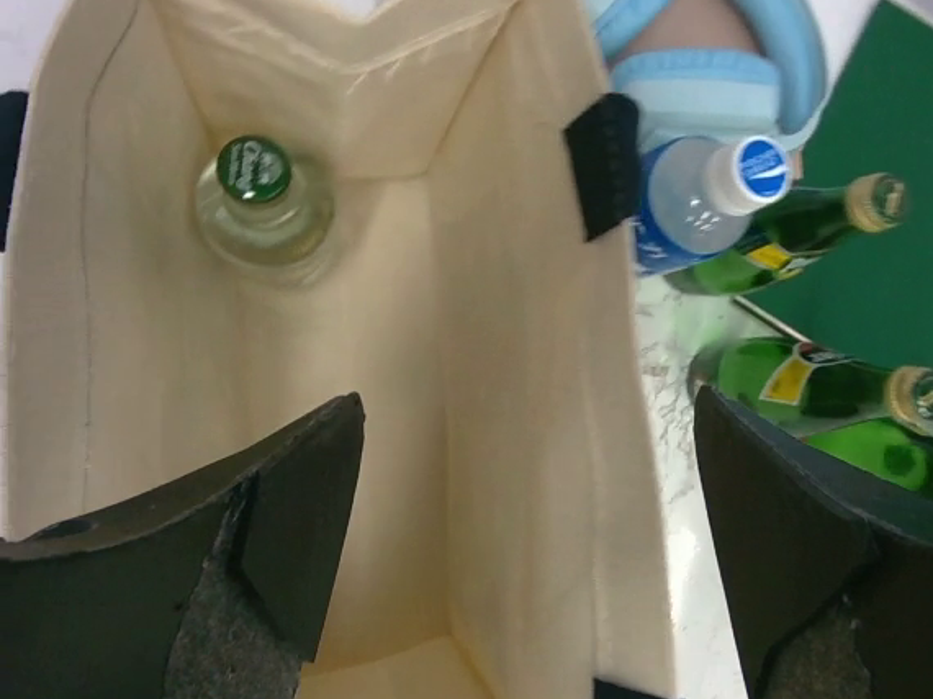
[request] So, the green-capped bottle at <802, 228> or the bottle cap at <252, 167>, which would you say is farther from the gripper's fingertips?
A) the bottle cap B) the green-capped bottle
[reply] B)
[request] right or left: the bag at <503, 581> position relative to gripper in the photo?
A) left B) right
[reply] A)
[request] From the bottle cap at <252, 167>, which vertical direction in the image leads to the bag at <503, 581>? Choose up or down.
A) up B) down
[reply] B)
